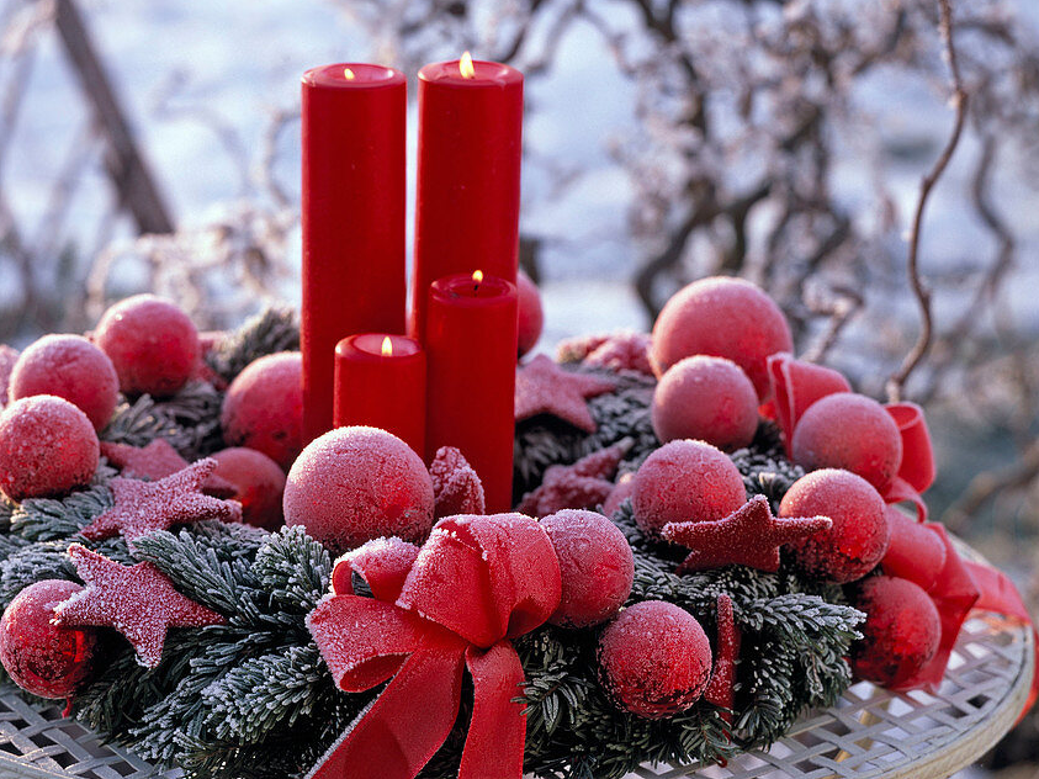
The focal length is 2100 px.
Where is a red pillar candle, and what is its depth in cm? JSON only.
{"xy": [349, 218], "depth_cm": 122.1}
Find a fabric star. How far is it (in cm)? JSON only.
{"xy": [128, 603], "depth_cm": 109.6}
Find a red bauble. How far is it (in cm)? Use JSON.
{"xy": [359, 489], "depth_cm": 112.0}
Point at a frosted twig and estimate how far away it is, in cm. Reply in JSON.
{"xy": [945, 154], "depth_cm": 136.3}
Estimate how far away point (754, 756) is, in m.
1.142
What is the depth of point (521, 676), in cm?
107.1
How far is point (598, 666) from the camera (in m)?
1.085
